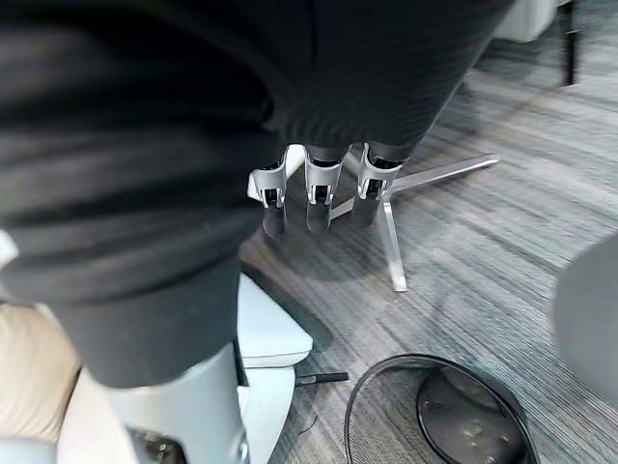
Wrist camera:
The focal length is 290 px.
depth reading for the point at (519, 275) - 0.536 metres
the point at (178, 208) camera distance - 0.051 metres
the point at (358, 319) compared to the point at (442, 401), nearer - the point at (442, 401)
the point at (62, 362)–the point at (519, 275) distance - 0.950 metres
